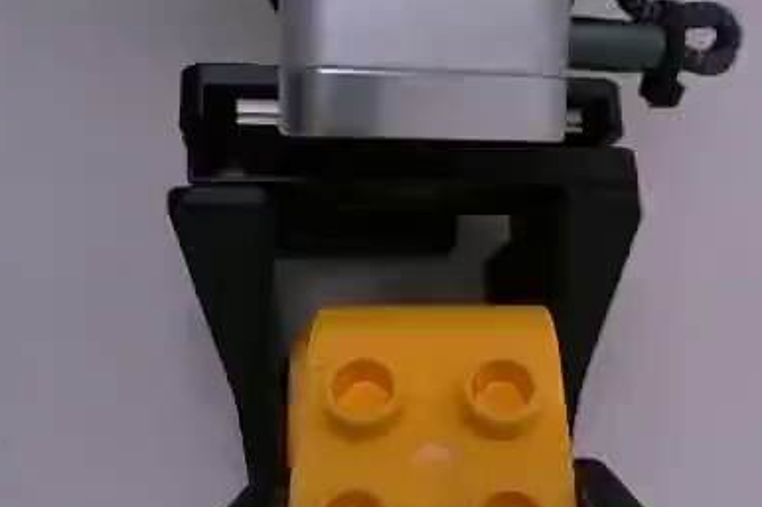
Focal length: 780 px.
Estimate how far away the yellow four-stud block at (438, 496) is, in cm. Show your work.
Actual size ≈ 3.1 cm
Endpoints: (289, 496), (575, 496)
Size in the image = 575 - 289 = 286 px
Depth = focal length · actual size / size in the image = 780 · 3.1 / 286 = 8.5 cm
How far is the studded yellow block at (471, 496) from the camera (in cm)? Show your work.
Actual size ≈ 3.1 cm
Endpoints: (289, 496), (575, 496)
Size in the image = 575 - 289 = 286 px
Depth = focal length · actual size / size in the image = 780 · 3.1 / 286 = 8.5 cm
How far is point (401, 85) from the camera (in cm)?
11.2
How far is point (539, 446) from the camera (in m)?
0.09
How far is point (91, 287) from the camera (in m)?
0.22
